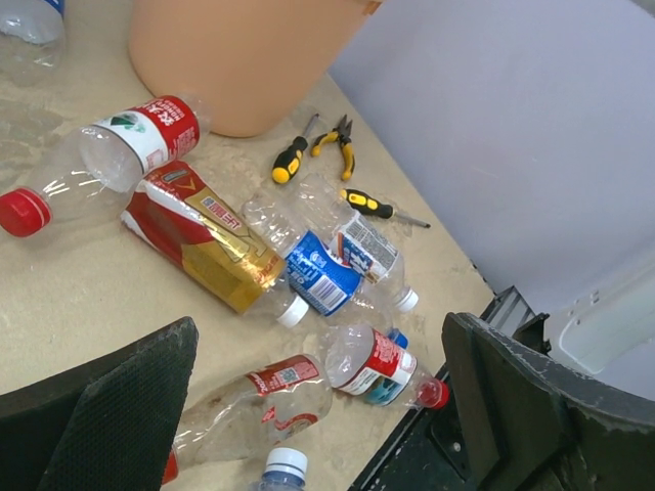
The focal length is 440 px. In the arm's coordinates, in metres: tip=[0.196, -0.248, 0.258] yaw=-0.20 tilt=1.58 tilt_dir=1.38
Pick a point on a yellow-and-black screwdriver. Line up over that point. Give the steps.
Yellow-and-black screwdriver: at (288, 163)
Going straight down, the gripper lands at: (123, 484)
Gap right in the picture ≈ 0.065 m
Gap up in the picture ≈ 0.363 m
Picture right, in the arm's axes = (cos(yaw), sin(yaw)) = (cos(-0.20), sin(-0.20)) = (0.980, -0.199)
Picture up, in the arm's axes = (-sin(yaw), cos(yaw)) = (0.199, 0.980)
Move = gap right * picture right + gap up * picture up = 0.065 * (0.980, -0.199) + 0.363 * (0.199, 0.980) = (0.136, 0.343) m
Target = tip + move = (0.196, -0.248) + (0.136, 0.343) = (0.332, 0.095) m
Length of the move = sqrt(0.136^2 + 0.343^2) = 0.369 m
Already lined up (within 0.02 m)? 0.369 >= 0.02, so no
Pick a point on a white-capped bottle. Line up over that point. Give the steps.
White-capped bottle: at (339, 224)
Going straight down, the gripper lands at: (123, 484)
Gap right in the picture ≈ 0.124 m
Gap up in the picture ≈ 0.267 m
Picture right, in the arm's axes = (cos(yaw), sin(yaw)) = (cos(-0.20), sin(-0.20)) = (0.980, -0.199)
Picture up, in the arm's axes = (-sin(yaw), cos(yaw)) = (0.199, 0.980)
Move = gap right * picture right + gap up * picture up = 0.124 * (0.980, -0.199) + 0.267 * (0.199, 0.980) = (0.175, 0.237) m
Target = tip + move = (0.196, -0.248) + (0.175, 0.237) = (0.371, -0.011) m
Length of the move = sqrt(0.175^2 + 0.237^2) = 0.295 m
Already lined up (within 0.02 m)? 0.295 >= 0.02, so no
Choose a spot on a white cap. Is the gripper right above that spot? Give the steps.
White cap: at (288, 460)
Going straight down, the gripper lands at: (123, 484)
Gap right in the picture ≈ 0.106 m
Gap up in the picture ≈ 0.027 m
Picture right, in the arm's axes = (cos(yaw), sin(yaw)) = (cos(-0.20), sin(-0.20)) = (0.980, -0.199)
Picture up, in the arm's axes = (-sin(yaw), cos(yaw)) = (0.199, 0.980)
Move = gap right * picture right + gap up * picture up = 0.106 * (0.980, -0.199) + 0.027 * (0.199, 0.980) = (0.109, 0.005) m
Target = tip + move = (0.196, -0.248) + (0.109, 0.005) = (0.305, -0.243) m
Length of the move = sqrt(0.109^2 + 0.005^2) = 0.109 m
Lined up (within 0.02 m)? 0.109 >= 0.02, so no
